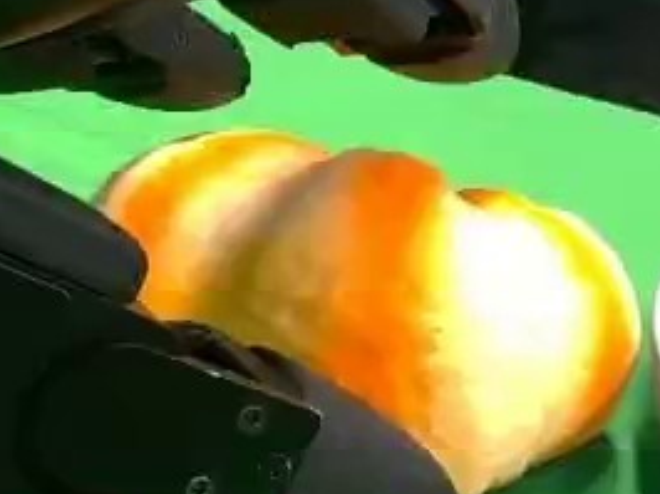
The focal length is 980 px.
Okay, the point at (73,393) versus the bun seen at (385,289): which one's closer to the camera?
point at (73,393)
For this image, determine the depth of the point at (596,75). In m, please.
0.832
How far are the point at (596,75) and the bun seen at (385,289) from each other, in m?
0.742
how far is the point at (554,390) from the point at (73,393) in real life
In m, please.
0.089
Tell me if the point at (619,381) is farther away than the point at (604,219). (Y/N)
N
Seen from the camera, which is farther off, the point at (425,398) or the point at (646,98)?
point at (646,98)
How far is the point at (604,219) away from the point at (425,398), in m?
0.207
